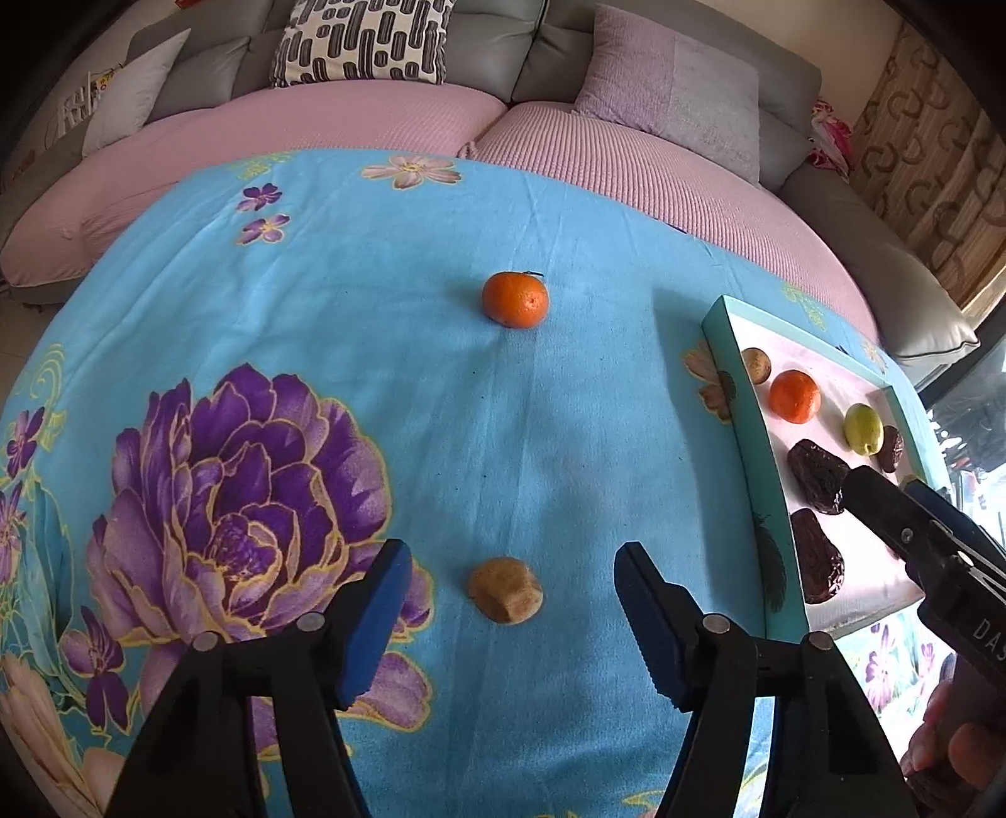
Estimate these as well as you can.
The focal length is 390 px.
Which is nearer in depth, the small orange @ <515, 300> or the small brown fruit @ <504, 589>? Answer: The small brown fruit
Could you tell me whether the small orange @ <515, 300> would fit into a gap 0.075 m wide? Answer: Yes
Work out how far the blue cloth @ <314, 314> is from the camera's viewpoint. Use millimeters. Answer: 181 mm
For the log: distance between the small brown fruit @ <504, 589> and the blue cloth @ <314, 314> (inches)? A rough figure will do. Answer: 7 in
